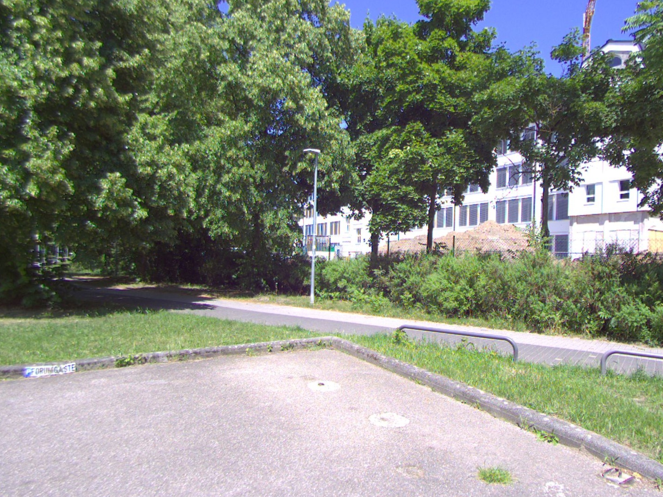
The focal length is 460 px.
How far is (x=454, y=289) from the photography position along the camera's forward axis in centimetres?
1144

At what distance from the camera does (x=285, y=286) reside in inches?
663

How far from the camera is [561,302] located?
9.93m

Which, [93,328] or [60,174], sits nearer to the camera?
[93,328]

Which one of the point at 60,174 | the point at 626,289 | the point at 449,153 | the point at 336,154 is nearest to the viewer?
the point at 626,289

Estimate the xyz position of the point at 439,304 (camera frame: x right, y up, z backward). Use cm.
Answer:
(283, -142, -1180)

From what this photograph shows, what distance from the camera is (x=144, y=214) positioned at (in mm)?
11594

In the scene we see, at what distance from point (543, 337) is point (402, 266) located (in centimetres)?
562

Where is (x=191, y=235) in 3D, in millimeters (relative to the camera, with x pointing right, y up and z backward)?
(-6818, 609, -22987)

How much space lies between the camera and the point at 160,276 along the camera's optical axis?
22.0 meters

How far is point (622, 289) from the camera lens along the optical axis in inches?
359

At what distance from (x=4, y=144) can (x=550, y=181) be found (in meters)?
12.3

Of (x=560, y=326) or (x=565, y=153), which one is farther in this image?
(x=565, y=153)

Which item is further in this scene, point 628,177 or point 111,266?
point 111,266

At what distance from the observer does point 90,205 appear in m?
11.0

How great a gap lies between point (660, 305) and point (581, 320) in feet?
5.04

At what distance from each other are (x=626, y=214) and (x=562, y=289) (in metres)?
34.4

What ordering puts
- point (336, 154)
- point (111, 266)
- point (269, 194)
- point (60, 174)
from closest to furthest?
point (60, 174), point (336, 154), point (269, 194), point (111, 266)

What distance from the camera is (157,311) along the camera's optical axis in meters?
9.28

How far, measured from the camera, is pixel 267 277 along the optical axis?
18900 millimetres

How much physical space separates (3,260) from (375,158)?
1147 cm

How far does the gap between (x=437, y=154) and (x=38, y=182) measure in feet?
31.6

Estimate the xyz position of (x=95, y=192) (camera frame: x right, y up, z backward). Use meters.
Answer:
(-5.06, 1.15, -10.23)
